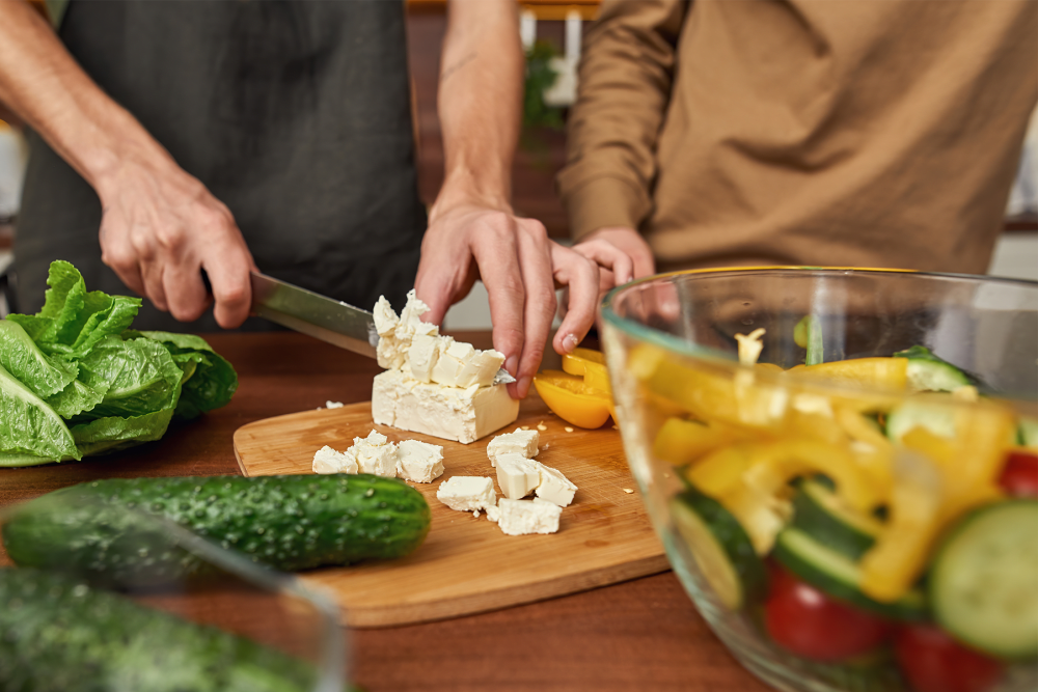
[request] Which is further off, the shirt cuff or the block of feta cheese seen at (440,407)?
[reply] the shirt cuff
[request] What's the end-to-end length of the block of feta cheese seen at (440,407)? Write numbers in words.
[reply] four inches
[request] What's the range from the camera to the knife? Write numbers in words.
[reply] twenty-five inches
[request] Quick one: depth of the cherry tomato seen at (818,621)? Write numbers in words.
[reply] eleven inches
